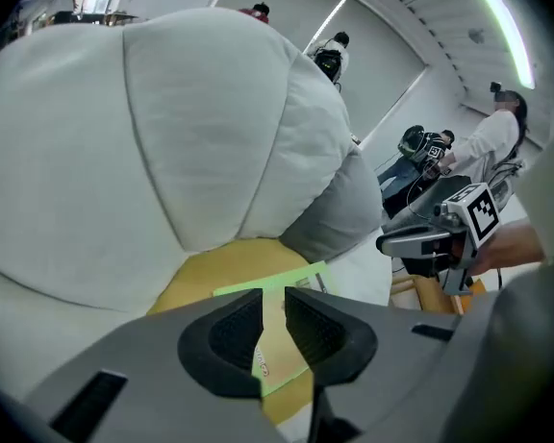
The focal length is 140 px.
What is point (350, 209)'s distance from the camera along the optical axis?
341mm

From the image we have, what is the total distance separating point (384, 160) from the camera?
7.197ft

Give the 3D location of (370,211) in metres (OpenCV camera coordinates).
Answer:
(0.255, -0.025, 0.358)

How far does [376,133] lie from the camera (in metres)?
1.97

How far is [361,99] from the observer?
1.70 m

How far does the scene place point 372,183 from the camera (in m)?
0.35

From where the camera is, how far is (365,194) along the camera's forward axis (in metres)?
0.34

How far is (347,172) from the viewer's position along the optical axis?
32.2 cm

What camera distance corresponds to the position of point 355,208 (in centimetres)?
34.3

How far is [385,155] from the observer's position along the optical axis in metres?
2.13
